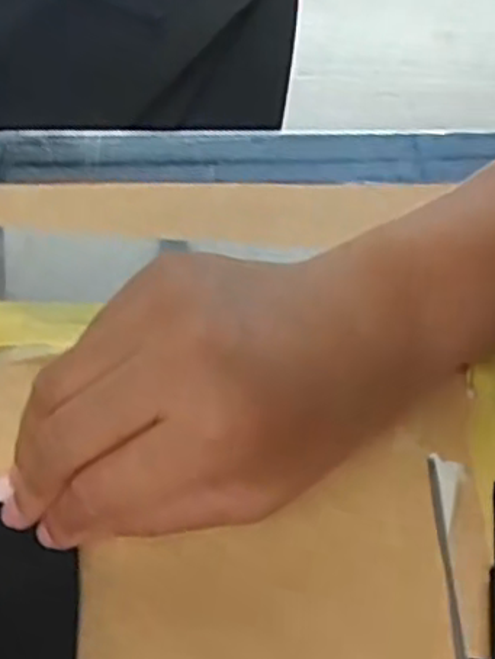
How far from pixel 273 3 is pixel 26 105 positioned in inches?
6.31

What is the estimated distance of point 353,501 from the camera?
0.28 meters

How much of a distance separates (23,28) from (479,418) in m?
0.33

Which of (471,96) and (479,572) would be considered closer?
(479,572)

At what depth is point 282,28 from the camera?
49.4cm

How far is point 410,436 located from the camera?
300 mm

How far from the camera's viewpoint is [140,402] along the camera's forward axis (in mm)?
233

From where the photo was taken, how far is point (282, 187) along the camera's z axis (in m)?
0.38

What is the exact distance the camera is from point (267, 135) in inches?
15.74

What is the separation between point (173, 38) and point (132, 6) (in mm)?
30

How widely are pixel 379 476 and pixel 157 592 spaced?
0.09 meters

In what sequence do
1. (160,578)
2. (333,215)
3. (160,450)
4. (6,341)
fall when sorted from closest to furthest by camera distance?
(160,450)
(160,578)
(6,341)
(333,215)

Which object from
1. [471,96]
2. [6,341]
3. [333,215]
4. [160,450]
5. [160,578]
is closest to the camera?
[160,450]

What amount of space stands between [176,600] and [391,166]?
22.7 centimetres

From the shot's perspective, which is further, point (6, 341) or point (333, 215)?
point (333, 215)

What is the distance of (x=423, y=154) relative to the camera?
1.303 ft

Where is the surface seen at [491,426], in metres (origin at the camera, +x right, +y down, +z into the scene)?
(0.089, 0.036, 0.303)

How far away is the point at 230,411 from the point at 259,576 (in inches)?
2.63

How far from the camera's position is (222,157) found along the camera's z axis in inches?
15.30

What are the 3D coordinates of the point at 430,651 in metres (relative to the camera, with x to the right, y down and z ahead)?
(0.057, 0.100, 0.248)

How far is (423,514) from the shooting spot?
0.922 ft

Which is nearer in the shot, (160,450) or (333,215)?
(160,450)

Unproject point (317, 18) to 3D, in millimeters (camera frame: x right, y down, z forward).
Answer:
(39, -170, 490)
